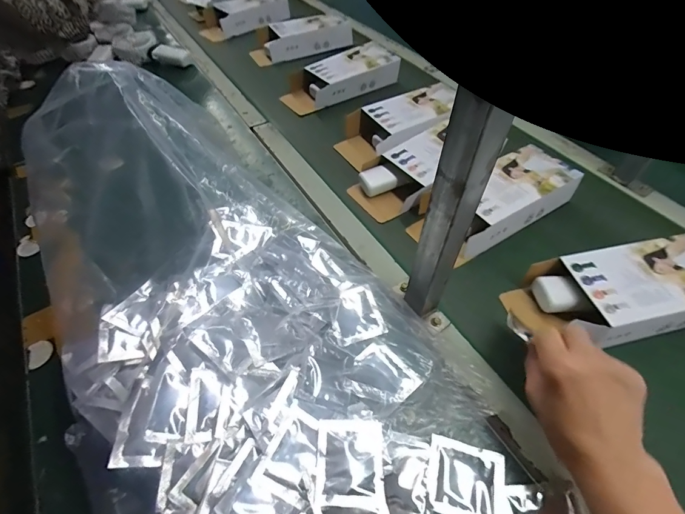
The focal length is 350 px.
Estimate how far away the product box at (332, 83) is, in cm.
78.4
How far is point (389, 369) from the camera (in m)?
0.384
